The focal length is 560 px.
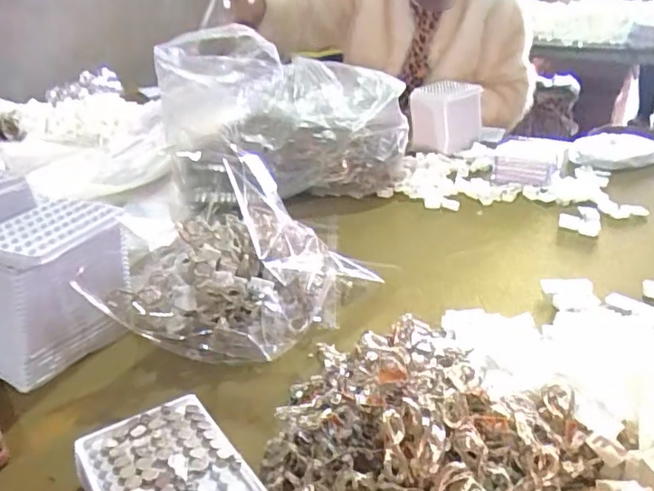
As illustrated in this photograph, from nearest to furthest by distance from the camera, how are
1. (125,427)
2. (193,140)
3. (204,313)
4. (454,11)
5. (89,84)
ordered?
1. (125,427)
2. (204,313)
3. (193,140)
4. (454,11)
5. (89,84)

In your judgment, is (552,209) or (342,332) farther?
(552,209)

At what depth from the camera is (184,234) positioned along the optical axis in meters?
0.586

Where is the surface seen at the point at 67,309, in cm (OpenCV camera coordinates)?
(-25.0, 6.2, 54.1)

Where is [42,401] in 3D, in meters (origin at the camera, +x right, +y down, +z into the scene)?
(-0.261, 0.143, 0.516)

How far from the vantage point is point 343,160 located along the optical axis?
905mm

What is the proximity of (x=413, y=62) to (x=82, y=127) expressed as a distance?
0.792 meters

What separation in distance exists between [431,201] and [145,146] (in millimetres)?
640

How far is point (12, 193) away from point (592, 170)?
0.920 meters

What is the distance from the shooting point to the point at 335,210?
37.28 inches

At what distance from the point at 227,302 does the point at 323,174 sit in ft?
1.346

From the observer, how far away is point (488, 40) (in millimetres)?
1277

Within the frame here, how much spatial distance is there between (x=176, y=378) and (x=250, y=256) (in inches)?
5.58

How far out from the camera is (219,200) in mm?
896

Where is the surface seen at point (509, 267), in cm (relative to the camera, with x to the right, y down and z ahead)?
(23.5, 2.8, 72.7)

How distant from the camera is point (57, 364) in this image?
0.536 metres

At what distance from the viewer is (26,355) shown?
1.700ft

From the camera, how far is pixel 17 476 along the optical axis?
1.444 feet

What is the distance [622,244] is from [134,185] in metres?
0.768

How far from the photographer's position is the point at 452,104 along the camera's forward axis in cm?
106.6

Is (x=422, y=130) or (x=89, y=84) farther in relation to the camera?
(x=89, y=84)

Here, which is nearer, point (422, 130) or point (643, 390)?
point (643, 390)

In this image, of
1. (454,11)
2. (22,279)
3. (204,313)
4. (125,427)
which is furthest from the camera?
(454,11)
